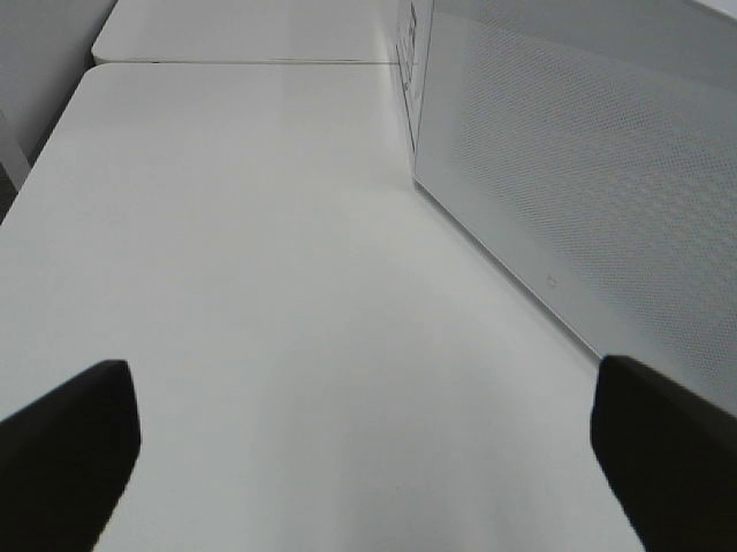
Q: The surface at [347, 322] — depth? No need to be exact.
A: about 42cm
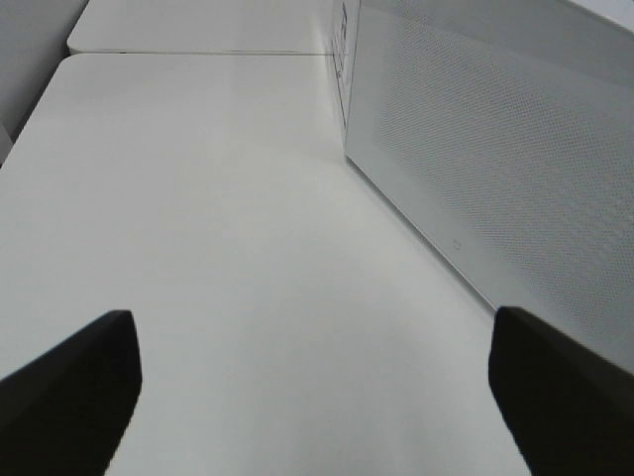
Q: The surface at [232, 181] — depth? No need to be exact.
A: about 52cm
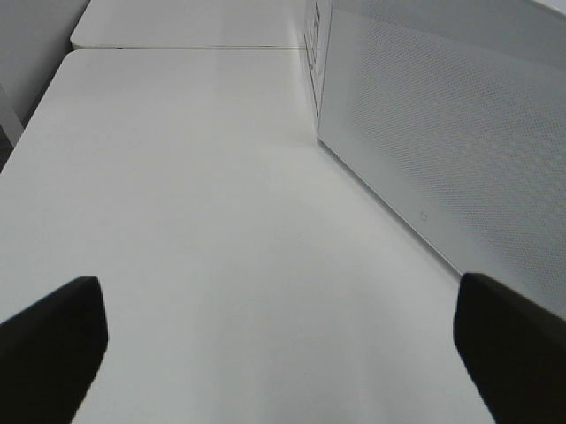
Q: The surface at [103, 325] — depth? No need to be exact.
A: about 12cm
